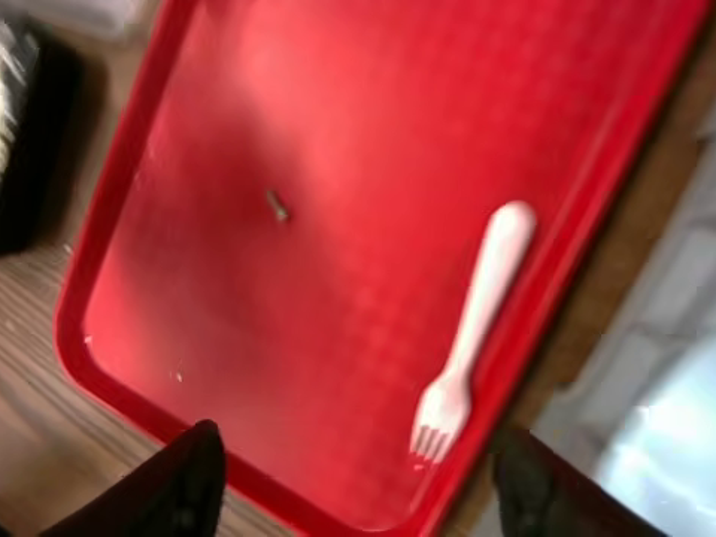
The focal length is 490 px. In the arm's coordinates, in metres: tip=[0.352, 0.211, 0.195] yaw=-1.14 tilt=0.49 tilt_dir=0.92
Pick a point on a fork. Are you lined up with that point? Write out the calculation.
Fork: at (475, 336)
Where the gripper would land: (439, 326)
Gap right in the picture ≈ 0.020 m
Gap up in the picture ≈ -0.004 m
Picture right, in the arm's axes = (cos(yaw), sin(yaw)) = (cos(-1.14), sin(-1.14)) = (0.418, -0.909)
Picture up, in the arm's axes = (-sin(yaw), cos(yaw)) = (0.909, 0.418)
Move = gap right * picture right + gap up * picture up = 0.020 * (0.418, -0.909) + (-0.004) * (0.909, 0.418) = (0.005, -0.020) m
Goal = tip + move = (0.352, 0.211) + (0.005, -0.020) = (0.357, 0.191) m
Length of the move = sqrt(0.005^2 + (-0.020)^2) = 0.021 m
Lined up (within 0.02 m)? 0.021 >= 0.02, so no
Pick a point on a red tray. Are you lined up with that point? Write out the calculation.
Red tray: at (260, 358)
Where the gripper would land: (439, 326)
Gap right in the picture ≈ -0.117 m
Gap up in the picture ≈ -0.027 m
Picture right, in the arm's axes = (cos(yaw), sin(yaw)) = (cos(-1.14), sin(-1.14)) = (0.418, -0.909)
Picture up, in the arm's axes = (-sin(yaw), cos(yaw)) = (0.909, 0.418)
Move = gap right * picture right + gap up * picture up = -0.117 * (0.418, -0.909) + (-0.027) * (0.909, 0.418) = (-0.073, 0.095) m
Goal = tip + move = (0.352, 0.211) + (-0.073, 0.095) = (0.279, 0.306) m
Length of the move = sqrt((-0.073)^2 + 0.095^2) = 0.120 m
Lined up (within 0.02 m)? 0.120 >= 0.02, so no
